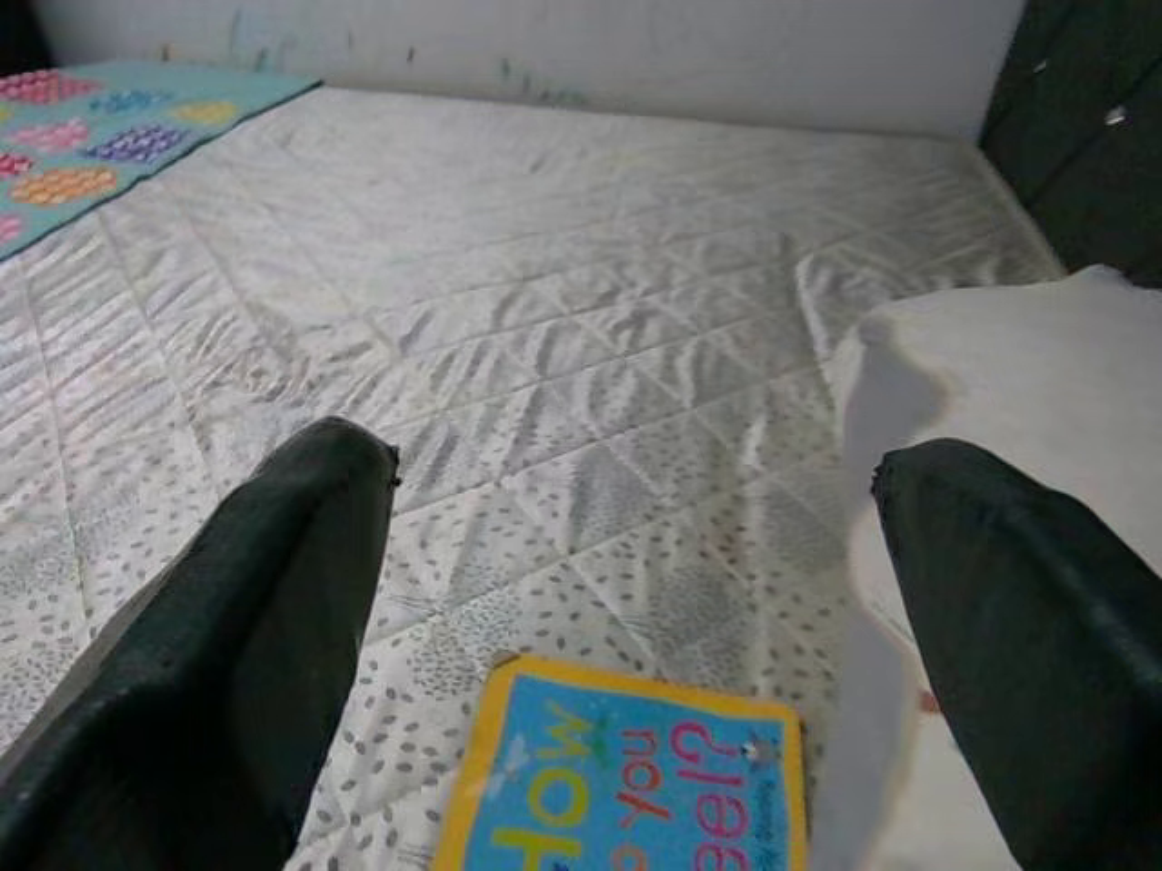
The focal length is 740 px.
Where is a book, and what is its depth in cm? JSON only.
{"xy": [594, 770], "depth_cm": 40.8}
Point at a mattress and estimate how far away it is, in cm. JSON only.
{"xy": [587, 313], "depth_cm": 79.4}
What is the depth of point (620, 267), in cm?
87.6
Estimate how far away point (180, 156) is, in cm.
112.4
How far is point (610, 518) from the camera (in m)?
0.560
